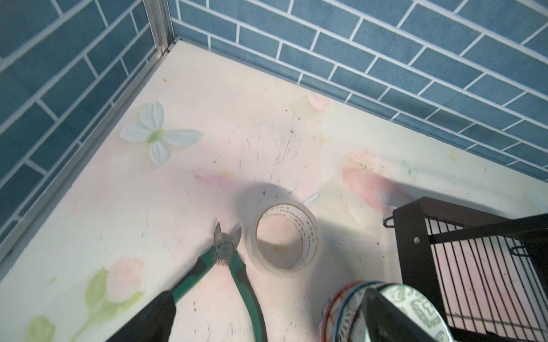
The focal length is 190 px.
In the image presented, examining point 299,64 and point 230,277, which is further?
point 299,64

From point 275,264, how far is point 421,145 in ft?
1.403

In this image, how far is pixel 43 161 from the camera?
0.272 metres

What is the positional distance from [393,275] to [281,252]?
7.16 inches

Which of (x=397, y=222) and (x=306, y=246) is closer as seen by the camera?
(x=306, y=246)

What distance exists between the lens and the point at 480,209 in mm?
399

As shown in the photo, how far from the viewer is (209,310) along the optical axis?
23.1 cm

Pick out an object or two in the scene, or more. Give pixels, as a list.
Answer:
- clear tape roll (284, 240)

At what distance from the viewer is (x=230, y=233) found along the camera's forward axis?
10.63 inches

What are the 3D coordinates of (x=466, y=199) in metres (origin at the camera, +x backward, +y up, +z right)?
(-0.401, -0.023, 0.419)

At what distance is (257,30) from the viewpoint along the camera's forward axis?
39.4 centimetres

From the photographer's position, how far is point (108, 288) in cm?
21.9

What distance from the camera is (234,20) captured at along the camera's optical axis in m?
0.390

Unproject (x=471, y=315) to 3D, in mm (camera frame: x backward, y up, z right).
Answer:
(-300, -186, 323)

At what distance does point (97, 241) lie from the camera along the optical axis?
23.5 cm

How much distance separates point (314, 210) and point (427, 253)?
6.08 inches

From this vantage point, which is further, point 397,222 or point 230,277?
point 397,222

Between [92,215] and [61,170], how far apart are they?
12.8 cm
